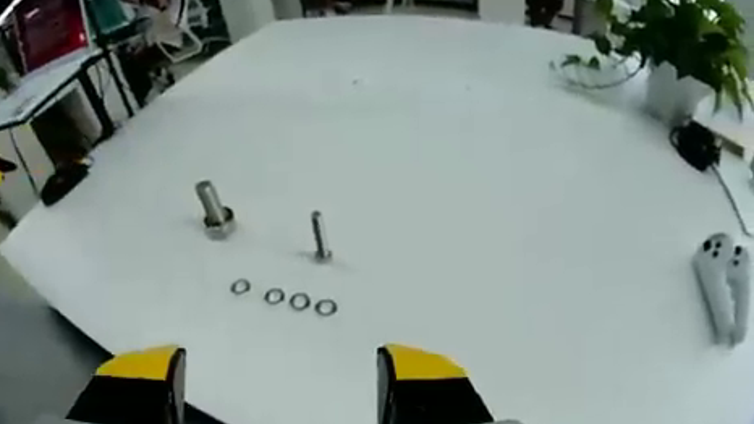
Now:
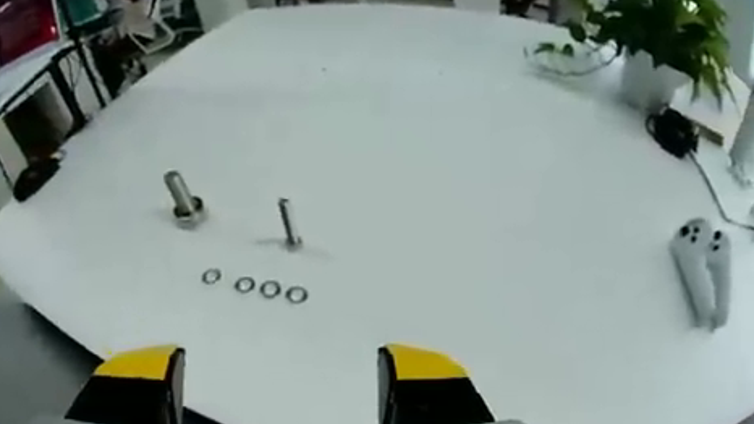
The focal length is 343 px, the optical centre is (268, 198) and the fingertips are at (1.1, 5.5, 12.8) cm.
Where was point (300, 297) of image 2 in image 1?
[329, 309]
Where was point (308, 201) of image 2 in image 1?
[338, 213]
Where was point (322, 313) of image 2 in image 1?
[350, 325]
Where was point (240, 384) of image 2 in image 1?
[266, 395]
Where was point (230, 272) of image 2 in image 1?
[259, 283]
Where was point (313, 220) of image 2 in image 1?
[344, 233]
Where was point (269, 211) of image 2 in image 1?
[301, 223]
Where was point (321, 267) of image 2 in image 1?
[350, 280]
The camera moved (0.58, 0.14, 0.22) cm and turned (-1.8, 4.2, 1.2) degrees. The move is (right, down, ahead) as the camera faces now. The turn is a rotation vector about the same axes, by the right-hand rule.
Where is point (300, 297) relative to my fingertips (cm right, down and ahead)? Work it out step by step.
Same point in image 1: (329, 309)
Lens distortion: small
Corrected for the turn = (329, 309) rotated by (1.8, -4.2, -1.2) degrees = (305, 295)
Disparity in x = 305 - 300 = 5 px, too small to triangulate
Estimated depth: about 28.8 cm
Right of the camera: about 2.8 cm
Down from the camera: about 8.5 cm
Offset = (right, down, depth) - fingertips = (2.8, 8.5, 28.8) - (1.1, 5.5, 12.8) = (1.7, 3.0, 16.0) cm
Between the fingers? no
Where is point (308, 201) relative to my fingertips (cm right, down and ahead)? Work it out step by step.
Same point in image 1: (338, 213)
Lens distortion: small
Corrected for the turn = (338, 213) rotated by (1.8, -4.2, -1.2) degrees = (312, 201)
Disparity in x = 312 - 308 = 4 px, too small to triangulate
Estimated depth: about 37.0 cm
Right of the camera = (x - centre x) * depth / focal length = (308 - 268) * 37.0 / 343 = 4.3 cm
Down from the camera = (y - centre y) * depth / focal length = (201 - 198) * 37.0 / 343 = 0.3 cm
Offset = (right, down, depth) - fingertips = (4.3, 0.3, 37.0) - (1.1, 5.5, 12.8) = (3.2, -5.2, 24.2) cm
Between the fingers? no
